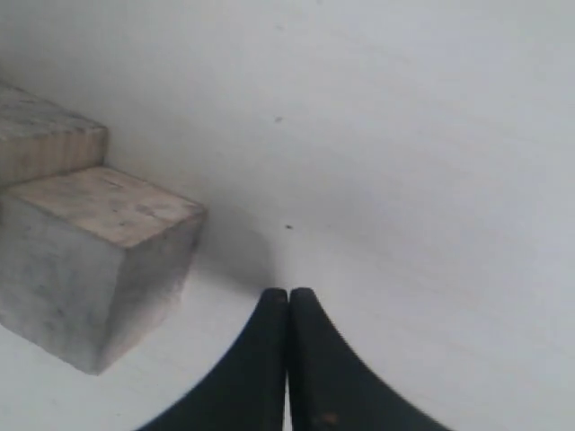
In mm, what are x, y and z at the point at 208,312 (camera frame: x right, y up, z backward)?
(-25, -38, -147)

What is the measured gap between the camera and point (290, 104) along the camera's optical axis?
121 millimetres

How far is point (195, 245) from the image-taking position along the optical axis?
0.461 feet

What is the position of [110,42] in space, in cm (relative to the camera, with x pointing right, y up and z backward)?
(-5.2, 4.6, -13.4)

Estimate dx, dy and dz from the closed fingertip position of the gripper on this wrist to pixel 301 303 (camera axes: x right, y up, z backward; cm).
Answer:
(0.4, 0.7, 1.5)

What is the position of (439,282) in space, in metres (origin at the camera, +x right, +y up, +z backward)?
(0.042, -0.023, -0.121)

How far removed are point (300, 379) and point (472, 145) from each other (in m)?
0.069

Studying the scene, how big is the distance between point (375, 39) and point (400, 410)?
0.273 feet

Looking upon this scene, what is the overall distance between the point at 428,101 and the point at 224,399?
8.2 centimetres

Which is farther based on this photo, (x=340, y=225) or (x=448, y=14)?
(x=340, y=225)

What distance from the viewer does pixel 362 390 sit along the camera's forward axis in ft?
0.236

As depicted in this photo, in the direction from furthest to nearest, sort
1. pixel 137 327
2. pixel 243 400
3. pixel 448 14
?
pixel 137 327, pixel 448 14, pixel 243 400

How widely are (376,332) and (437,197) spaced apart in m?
0.044

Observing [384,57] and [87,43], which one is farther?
[87,43]

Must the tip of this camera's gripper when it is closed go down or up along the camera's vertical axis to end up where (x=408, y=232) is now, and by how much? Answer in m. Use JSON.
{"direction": "up", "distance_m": 0.023}

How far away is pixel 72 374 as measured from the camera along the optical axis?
175mm

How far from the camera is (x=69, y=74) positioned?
0.463ft

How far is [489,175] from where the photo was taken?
11.0 centimetres

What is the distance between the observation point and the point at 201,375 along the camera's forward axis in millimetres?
155

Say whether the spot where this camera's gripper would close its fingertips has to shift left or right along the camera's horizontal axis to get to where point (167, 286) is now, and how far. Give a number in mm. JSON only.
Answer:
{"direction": "left", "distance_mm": 35}

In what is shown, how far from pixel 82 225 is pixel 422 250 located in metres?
0.087

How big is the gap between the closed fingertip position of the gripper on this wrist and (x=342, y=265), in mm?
22

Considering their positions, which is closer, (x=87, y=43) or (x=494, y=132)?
(x=494, y=132)

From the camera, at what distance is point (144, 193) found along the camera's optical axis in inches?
5.23

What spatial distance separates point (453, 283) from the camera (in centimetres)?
12.0

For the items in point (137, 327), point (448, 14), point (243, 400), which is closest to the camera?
point (243, 400)
